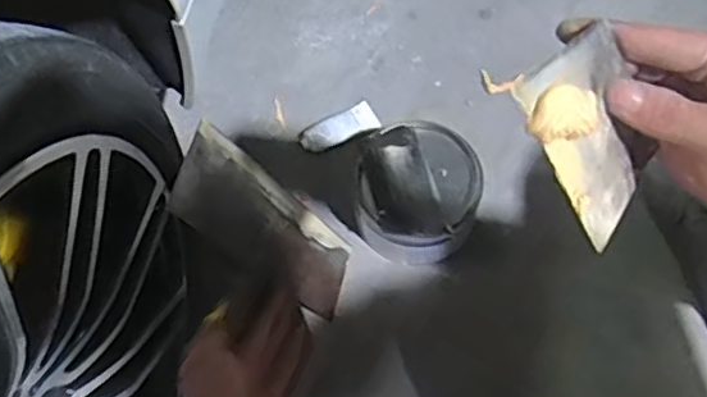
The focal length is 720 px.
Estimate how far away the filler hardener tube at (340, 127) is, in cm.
100.2
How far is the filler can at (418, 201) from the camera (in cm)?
89.9
